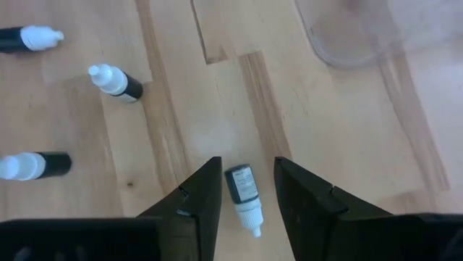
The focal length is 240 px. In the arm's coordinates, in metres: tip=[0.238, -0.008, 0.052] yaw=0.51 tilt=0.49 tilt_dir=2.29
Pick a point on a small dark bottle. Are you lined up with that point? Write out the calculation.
Small dark bottle: pixel (242, 186)
Going straight down, the gripper lands at: (254, 165)
Offset right in the picture ~ -0.007 m
Offset up in the picture ~ -0.013 m
Picture right, in the arm's axes = (cos(yaw), sin(yaw)) = (cos(0.51), sin(0.51)) = (0.873, 0.488)
Picture up, in the arm's axes = (-sin(yaw), cos(yaw)) = (-0.488, 0.873)
Move = offset right * picture right + offset up * picture up = -0.007 * (0.873, 0.488) + (-0.013) * (-0.488, 0.873) = (0.000, -0.015) m
Target = tip + move = (0.238, -0.008) + (0.000, -0.015) = (0.238, -0.023) m
Distance to move = sqrt(0.000**2 + (-0.015)**2) = 0.015 m
Lined up (within 0.02 m)? 0.015 < 0.02, so yes
